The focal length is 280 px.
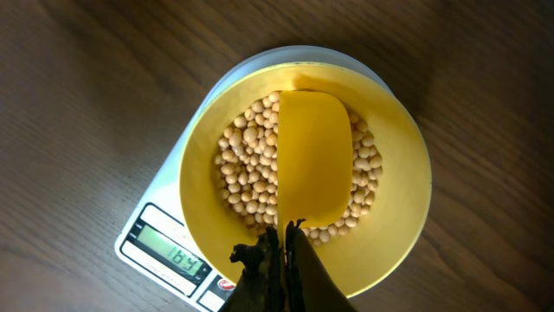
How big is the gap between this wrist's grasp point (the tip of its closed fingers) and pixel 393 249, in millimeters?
76

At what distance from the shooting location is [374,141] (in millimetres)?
162

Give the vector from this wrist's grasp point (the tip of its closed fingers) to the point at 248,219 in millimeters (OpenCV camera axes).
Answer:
(-16, 4, 75)

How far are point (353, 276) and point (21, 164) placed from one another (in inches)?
10.33

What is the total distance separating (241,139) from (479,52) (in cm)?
18.0

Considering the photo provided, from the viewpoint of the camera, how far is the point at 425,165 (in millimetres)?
125

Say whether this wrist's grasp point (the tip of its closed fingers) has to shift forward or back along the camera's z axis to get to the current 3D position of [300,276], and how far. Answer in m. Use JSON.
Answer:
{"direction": "back", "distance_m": 0.030}

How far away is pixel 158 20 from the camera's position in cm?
20.0

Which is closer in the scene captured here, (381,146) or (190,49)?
(381,146)

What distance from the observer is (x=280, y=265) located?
0.247 feet

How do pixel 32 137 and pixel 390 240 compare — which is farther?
pixel 32 137

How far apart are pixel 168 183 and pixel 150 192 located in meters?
0.02

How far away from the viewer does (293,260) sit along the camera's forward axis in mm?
73

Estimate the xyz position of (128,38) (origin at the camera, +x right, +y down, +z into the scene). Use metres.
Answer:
(-0.106, -0.085, 0.203)

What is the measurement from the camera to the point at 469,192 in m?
0.21

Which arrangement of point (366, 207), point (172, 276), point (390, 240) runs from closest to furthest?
point (390, 240)
point (366, 207)
point (172, 276)

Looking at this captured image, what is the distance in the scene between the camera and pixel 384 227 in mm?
152

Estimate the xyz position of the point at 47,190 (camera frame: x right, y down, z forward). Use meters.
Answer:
(-0.185, 0.029, 0.226)

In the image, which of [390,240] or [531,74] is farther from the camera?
[531,74]

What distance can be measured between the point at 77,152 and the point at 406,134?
9.25 inches

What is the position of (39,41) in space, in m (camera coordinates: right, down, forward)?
(-0.174, -0.084, 0.206)

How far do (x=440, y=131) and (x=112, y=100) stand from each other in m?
0.25

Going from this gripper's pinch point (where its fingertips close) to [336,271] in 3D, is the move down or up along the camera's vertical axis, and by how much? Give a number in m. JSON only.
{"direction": "down", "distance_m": 0.030}

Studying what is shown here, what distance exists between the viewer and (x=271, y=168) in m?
0.17

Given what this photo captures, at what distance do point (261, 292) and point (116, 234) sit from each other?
0.705 ft

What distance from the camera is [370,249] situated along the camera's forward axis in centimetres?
15.2

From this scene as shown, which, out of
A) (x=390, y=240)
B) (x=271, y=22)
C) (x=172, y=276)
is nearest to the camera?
(x=390, y=240)
